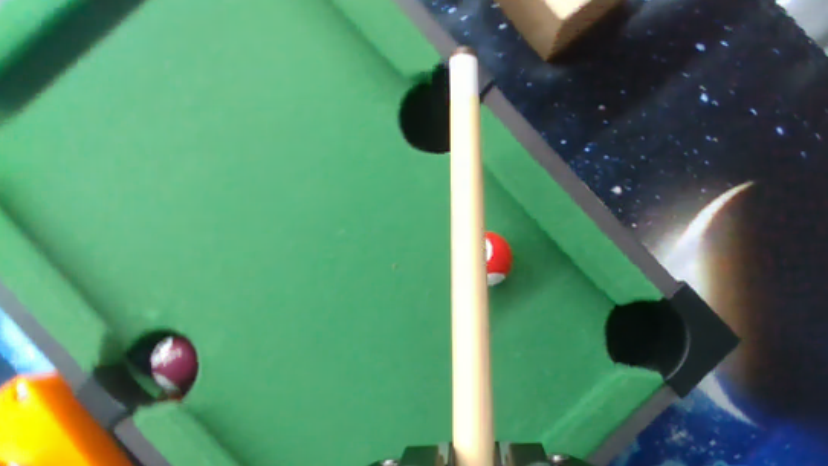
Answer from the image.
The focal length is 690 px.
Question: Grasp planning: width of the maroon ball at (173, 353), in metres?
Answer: about 0.020 metres

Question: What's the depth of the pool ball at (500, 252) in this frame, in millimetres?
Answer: about 318 millimetres

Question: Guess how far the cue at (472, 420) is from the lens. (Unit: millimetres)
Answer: about 163 millimetres

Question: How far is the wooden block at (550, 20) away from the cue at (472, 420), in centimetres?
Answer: about 25.0 centimetres

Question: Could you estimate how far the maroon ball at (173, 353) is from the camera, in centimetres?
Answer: about 31.9 centimetres

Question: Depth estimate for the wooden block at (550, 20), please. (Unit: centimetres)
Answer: about 35.1 centimetres

